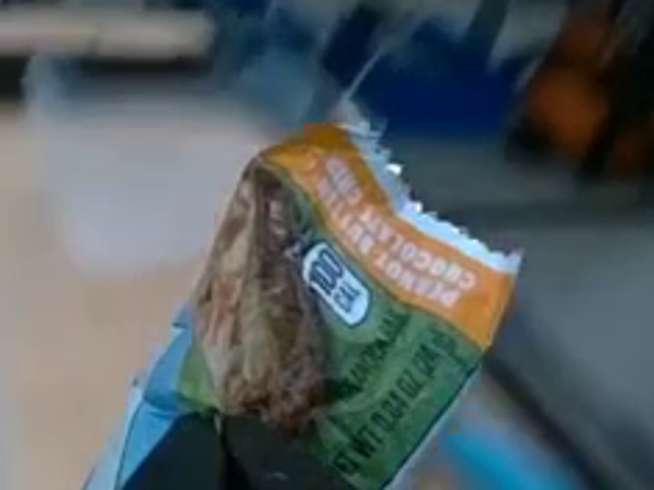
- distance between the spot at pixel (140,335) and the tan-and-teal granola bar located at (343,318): 37.7 cm
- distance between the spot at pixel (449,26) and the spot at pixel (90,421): 285.0 cm
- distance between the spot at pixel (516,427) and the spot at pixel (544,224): 217.7 cm
